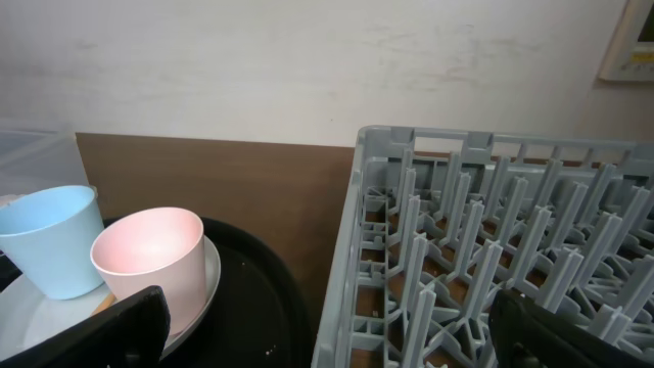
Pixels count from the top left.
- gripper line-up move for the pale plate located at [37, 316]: Left: 25.1 cm and down: 15.3 cm.
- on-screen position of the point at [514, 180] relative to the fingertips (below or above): Above.
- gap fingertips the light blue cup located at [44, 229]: 26.3 cm.
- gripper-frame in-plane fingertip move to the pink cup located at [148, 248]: Left: 14.7 cm and down: 9.3 cm.
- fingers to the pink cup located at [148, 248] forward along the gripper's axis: 15.5 cm.
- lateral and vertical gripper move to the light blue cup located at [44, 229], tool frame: Left: 21.4 cm and down: 6.4 cm.
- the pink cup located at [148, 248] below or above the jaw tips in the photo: Above.
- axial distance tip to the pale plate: 13.9 cm.
